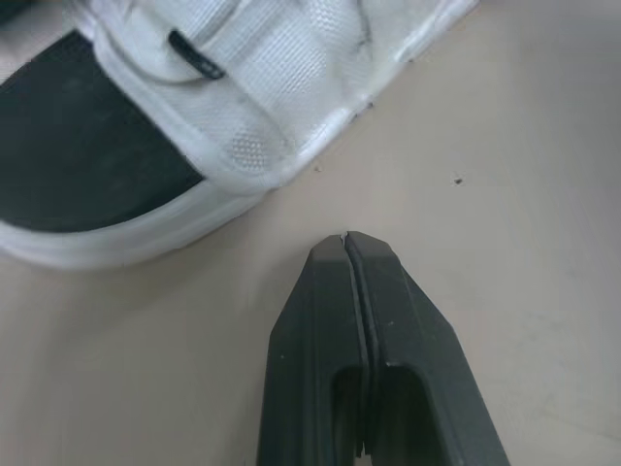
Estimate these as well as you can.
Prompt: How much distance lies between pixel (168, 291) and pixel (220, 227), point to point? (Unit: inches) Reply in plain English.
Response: The real-world distance between pixel (168, 291) and pixel (220, 227) is approximately 0.9 in.

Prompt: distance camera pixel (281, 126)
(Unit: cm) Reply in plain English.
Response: The distance between the lens and pixel (281, 126) is 9.5 cm.

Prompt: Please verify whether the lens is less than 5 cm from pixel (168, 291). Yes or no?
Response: No

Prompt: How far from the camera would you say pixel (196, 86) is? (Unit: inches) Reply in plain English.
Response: In camera coordinates, pixel (196, 86) has a depth of 3.0 in.

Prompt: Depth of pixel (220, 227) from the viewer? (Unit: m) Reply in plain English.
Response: The distance between the lens and pixel (220, 227) is 0.106 m.

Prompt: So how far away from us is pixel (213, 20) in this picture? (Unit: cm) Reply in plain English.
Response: Pixel (213, 20) appears at a camera distance of 7.0 cm.

